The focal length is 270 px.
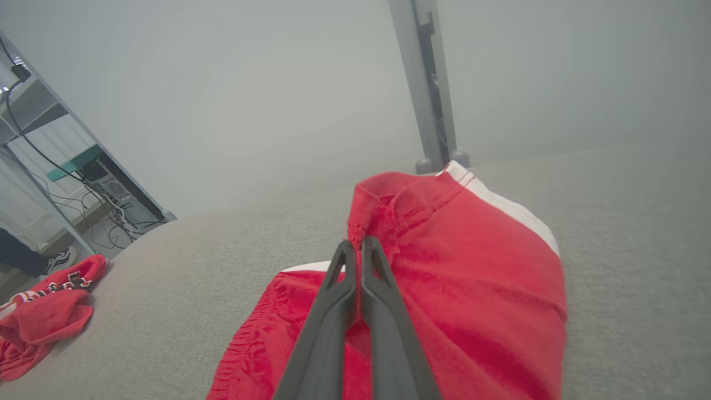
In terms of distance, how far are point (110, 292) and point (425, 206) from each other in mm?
463

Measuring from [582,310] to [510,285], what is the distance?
0.190 feet

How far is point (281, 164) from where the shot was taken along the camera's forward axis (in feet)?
2.369

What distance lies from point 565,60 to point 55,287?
86.4 cm

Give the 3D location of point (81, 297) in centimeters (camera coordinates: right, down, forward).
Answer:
(-37.7, 10.5, 36.5)

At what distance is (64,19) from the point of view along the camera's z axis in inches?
23.07

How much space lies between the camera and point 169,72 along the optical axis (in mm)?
623

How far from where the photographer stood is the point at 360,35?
0.487 m

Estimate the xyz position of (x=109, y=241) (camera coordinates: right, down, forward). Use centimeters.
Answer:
(-146.5, 11.9, 159.6)

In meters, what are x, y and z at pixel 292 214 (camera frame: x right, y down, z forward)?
(-0.084, -0.009, 0.367)

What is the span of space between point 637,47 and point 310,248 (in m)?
0.571

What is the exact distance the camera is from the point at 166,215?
1.005m

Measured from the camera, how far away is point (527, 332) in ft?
0.407

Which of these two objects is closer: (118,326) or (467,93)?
(118,326)

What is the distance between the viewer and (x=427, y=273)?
144mm

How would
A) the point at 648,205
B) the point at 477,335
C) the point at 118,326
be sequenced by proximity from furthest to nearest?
the point at 118,326, the point at 648,205, the point at 477,335

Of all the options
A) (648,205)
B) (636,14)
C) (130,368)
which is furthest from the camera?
(636,14)

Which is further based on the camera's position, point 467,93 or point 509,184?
point 467,93

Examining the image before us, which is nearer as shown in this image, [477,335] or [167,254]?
[477,335]

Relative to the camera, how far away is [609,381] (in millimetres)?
125

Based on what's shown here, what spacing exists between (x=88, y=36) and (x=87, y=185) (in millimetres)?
1154

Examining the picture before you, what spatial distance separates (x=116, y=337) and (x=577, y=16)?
74.3cm

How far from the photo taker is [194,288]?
30.6cm
